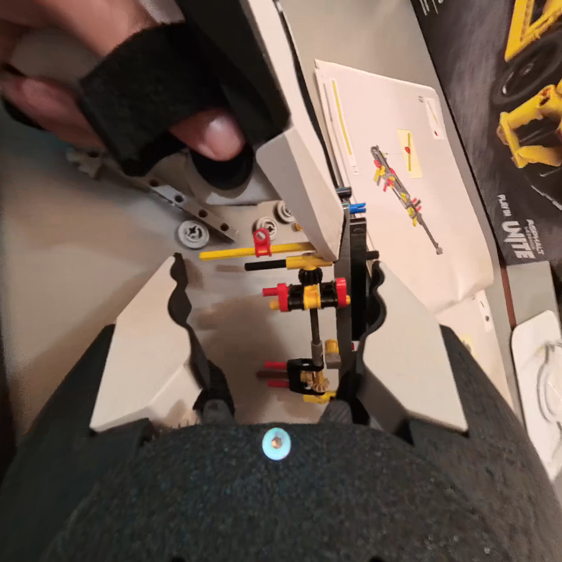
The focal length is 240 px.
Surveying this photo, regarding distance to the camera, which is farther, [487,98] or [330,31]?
[487,98]

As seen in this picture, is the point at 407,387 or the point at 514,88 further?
the point at 514,88

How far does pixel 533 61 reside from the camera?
0.800 feet

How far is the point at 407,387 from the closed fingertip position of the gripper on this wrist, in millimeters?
105

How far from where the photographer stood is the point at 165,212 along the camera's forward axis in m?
0.151

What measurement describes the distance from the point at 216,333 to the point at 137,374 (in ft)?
0.297

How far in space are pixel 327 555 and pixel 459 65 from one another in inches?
17.59

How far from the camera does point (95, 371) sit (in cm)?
6.9

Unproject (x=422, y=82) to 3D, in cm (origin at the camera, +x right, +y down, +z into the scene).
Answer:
(17.6, -24.7, 29.3)

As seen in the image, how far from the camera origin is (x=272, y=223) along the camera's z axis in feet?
0.587

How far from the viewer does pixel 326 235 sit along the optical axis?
0.101 m

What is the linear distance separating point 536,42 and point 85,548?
0.450m

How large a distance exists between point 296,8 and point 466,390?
318 mm

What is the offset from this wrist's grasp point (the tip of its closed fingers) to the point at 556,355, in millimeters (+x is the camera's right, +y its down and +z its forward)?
(439, 134, 223)

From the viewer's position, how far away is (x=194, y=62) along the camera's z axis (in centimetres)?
6.3

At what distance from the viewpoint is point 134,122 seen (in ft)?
0.227

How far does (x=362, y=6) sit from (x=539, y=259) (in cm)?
37.0

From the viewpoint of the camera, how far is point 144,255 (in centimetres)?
14.3

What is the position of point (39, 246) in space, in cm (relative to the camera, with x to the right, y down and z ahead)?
(-12.5, -1.8, 12.2)

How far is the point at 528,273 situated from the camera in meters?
0.374

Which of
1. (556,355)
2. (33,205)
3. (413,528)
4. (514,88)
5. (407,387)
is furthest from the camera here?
(556,355)

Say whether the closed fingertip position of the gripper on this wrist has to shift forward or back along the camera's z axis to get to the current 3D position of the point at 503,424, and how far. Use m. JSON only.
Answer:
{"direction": "back", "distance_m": 0.096}

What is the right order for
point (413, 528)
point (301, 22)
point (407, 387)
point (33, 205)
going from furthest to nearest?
point (301, 22) > point (33, 205) > point (407, 387) > point (413, 528)

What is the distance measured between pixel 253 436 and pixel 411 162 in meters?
0.313

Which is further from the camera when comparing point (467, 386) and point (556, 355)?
point (556, 355)

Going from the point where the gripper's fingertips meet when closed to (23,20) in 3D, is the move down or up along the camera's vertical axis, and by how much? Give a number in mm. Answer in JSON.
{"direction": "up", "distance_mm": 67}

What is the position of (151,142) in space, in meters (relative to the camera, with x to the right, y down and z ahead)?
(-0.040, -0.043, 0.073)
